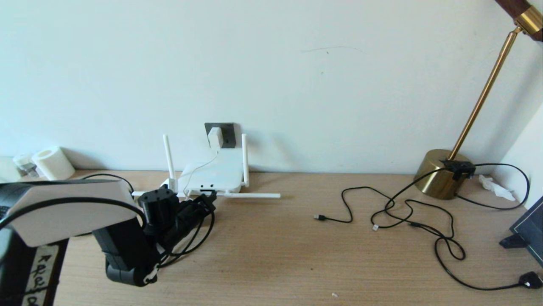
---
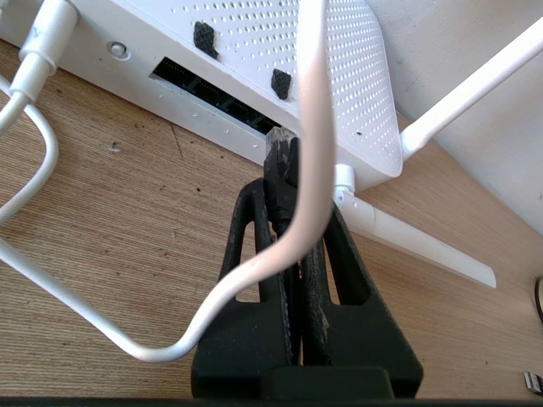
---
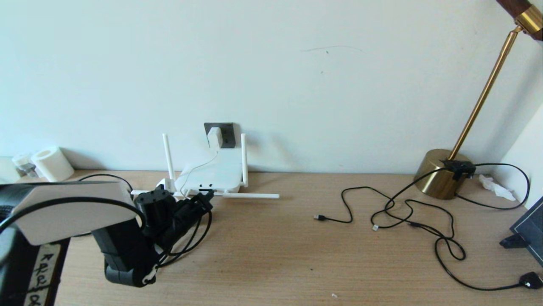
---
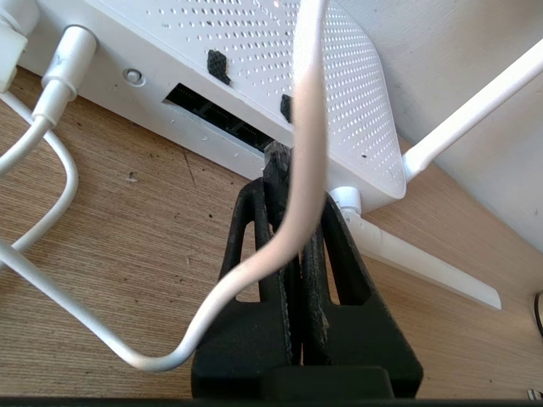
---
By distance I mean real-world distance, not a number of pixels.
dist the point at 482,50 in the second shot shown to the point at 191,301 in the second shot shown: 262 mm
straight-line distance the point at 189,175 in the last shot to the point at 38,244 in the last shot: 61 mm
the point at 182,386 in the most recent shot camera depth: 117 mm
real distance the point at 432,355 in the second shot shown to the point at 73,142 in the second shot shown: 226 mm
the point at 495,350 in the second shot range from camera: 291 mm
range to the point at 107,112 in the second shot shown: 128 mm
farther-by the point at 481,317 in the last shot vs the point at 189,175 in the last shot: 156 mm
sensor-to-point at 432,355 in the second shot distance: 227 mm
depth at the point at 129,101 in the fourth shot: 124 mm
